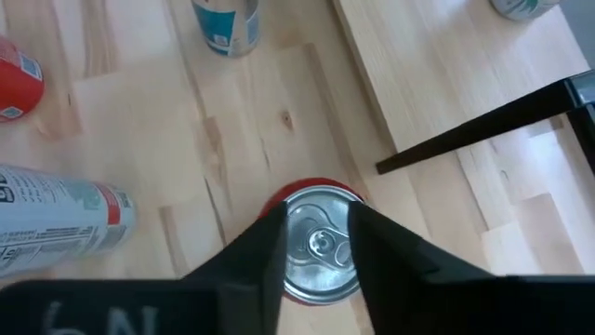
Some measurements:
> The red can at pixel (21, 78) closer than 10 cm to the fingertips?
No
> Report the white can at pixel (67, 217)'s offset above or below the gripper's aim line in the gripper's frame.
Down 2.7 cm
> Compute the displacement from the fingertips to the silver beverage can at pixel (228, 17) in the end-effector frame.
Left 6.1 cm, up 8.0 cm, forward 15.1 cm
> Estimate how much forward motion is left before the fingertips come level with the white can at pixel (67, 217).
About 4.5 cm
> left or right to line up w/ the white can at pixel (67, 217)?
Left
